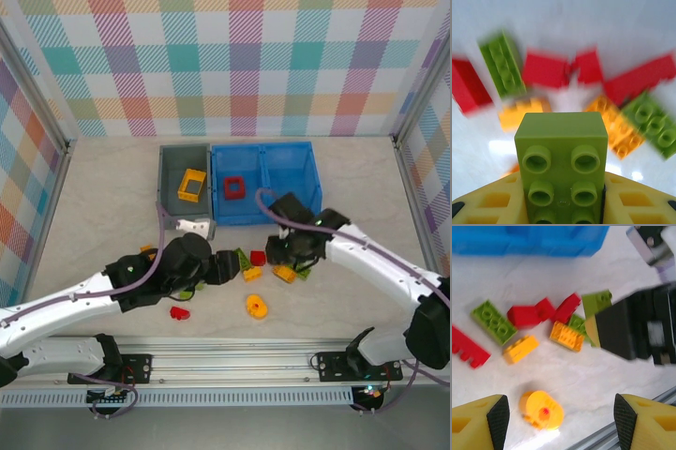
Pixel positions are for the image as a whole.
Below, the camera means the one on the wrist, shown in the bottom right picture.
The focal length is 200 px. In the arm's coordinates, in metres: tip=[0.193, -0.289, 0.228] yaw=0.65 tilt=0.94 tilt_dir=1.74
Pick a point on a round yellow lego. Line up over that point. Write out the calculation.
Round yellow lego: pixel (541, 410)
Spot straight below the gripper: (475, 401)
Error right in the image ≈ 0.083 m
Error up in the image ≈ -0.012 m
Image right, in the arm's axes = (cos(yaw), sin(yaw)) = (cos(0.65), sin(0.65)) = (0.796, 0.605)
Image up, in the arm's axes = (-sin(yaw), cos(yaw)) = (-0.605, 0.796)
Move = error right · image right + error up · image up = 0.083 · (0.796, 0.605) + (-0.012) · (-0.605, 0.796) = (0.073, 0.041) m
New position = tip + move = (0.193, -0.289) + (0.073, 0.041) = (0.266, -0.248) m
Length of the move = √(0.073² + 0.041²) = 0.084 m
Lined up already (within 0.02 m)? 0.084 ≥ 0.02, so no
